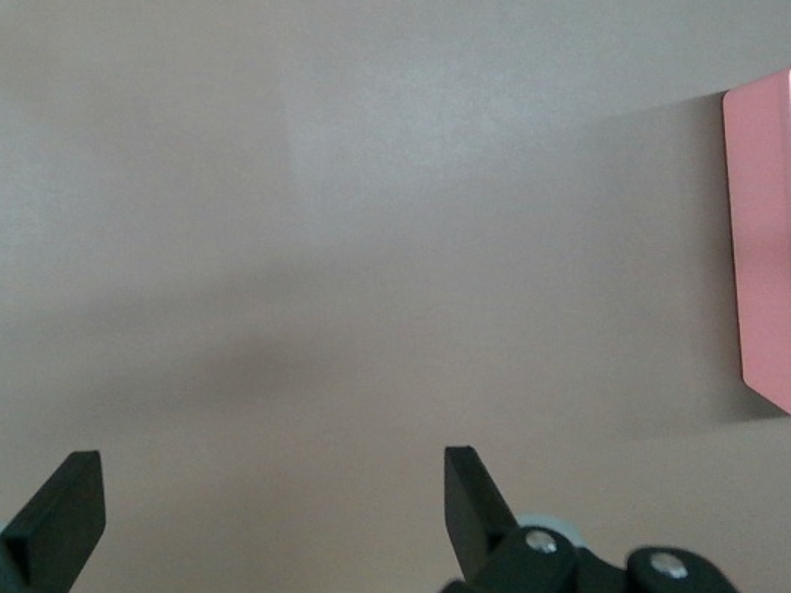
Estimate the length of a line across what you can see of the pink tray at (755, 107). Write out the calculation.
True span ≈ 29.4 cm
Edge pixels: (757, 81), (757, 391)
Span in pixels = 391 − 81 = 310 px
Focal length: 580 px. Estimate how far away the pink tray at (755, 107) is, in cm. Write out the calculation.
Distance from the camera = focal length × true span ÷ span in pixels = 580 × 29.4 ÷ 310 = 55.0 cm
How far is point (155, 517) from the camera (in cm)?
65.0
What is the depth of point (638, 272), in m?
0.584
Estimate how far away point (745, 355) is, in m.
0.575
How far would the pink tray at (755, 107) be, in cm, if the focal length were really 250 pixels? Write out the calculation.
Distance from the camera = focal length × true span ÷ span in pixels = 250 × 29.4 ÷ 310 = 23.7 cm
